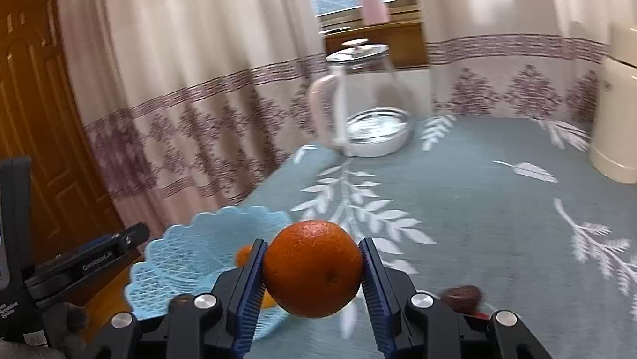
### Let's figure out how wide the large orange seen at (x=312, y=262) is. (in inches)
Best guess: 1.4 inches.

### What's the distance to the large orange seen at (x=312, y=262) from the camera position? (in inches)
3.8 inches or so.

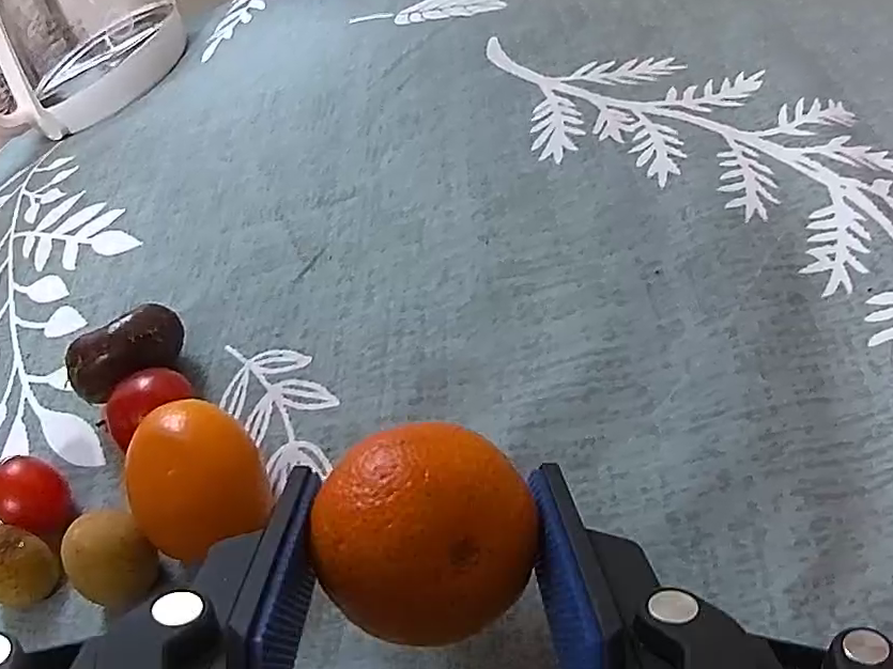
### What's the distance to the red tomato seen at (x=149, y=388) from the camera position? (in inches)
7.0 inches or so.

